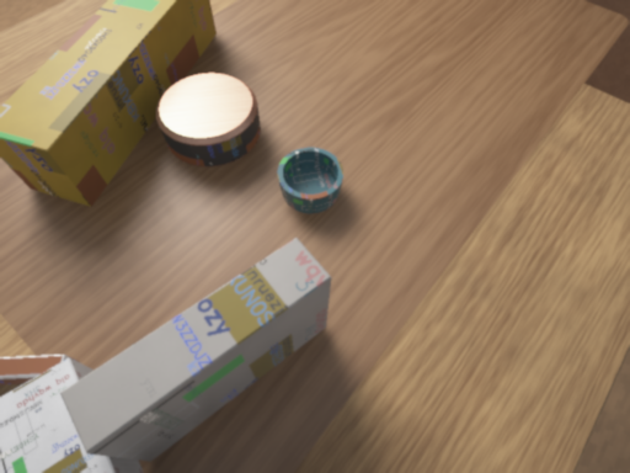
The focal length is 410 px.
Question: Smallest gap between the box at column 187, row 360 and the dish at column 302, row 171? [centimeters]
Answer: 6.8 cm

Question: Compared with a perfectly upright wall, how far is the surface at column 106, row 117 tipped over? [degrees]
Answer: 0 degrees

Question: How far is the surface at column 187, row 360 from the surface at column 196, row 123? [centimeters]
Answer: 20.9 cm

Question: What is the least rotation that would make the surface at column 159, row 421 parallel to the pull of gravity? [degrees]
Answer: 0 degrees

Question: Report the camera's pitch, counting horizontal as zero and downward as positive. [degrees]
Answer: 59 degrees

